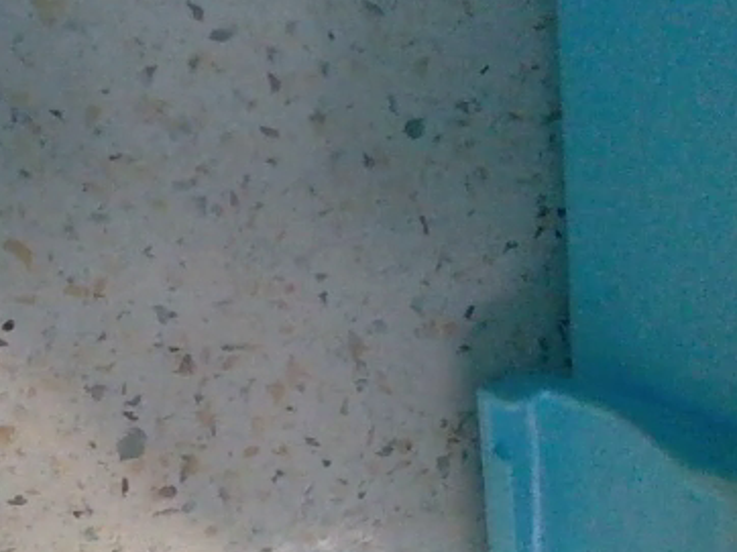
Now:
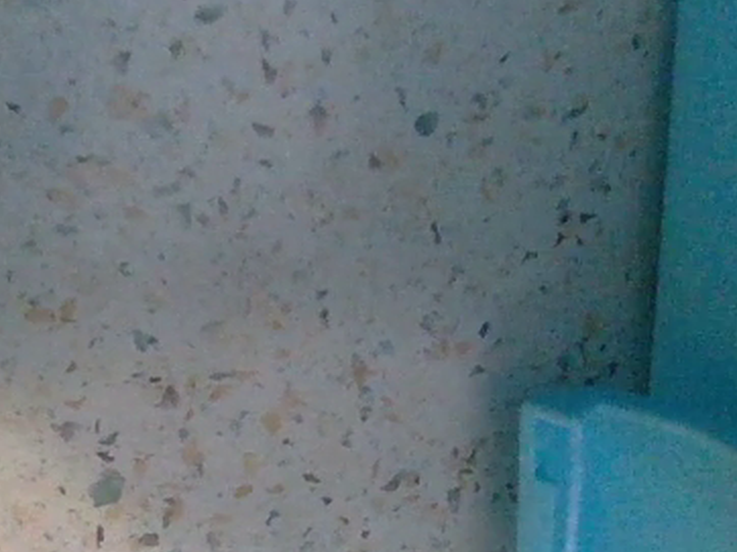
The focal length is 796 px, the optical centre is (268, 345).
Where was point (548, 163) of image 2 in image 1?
[527, 163]
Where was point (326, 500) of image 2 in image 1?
[326, 462]
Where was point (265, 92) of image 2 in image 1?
[271, 100]
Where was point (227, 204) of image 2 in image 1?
[237, 197]
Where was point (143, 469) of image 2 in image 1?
[163, 428]
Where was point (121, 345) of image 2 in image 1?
[145, 318]
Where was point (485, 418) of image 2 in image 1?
[471, 392]
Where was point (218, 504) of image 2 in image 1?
[229, 462]
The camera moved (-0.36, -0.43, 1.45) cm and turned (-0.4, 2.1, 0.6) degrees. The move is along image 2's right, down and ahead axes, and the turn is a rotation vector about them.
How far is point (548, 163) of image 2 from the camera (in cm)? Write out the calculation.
In image 1: (527, 163)
Lens distortion: small
With the camera's turn undone = (527, 163) rotated by (0.4, -2.1, -0.6) degrees = (494, 157)
Shift in x = 494 - 548 = -54 px
Pixels from centre = 494 - 268 = 226 px
Depth = (focal length * move right - pixels from centre * move ahead) / shift = (796 * (-0.36) - 226 * 1.45) / (-54) = (-286.56 - 327.7) / (-54) = -614.26 / (-54) = 11.4 cm
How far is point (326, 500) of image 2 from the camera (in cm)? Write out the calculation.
In image 1: (326, 462)
Lens distortion: small
With the camera's turn undone = (326, 462) rotated by (0.4, -2.1, -0.6) degrees = (298, 456)
Shift in y = 456 - 500 = -44 px
Pixels from centre = 456 - 345 = 111 px
Depth = (focal length * move down - pixels from centre * move ahead) / shift = (796 * (-0.43) - 111 * 1.45) / (-44) = (-342.28 - 160.95) / (-44) = -503.23 / (-44) = 11.4 cm
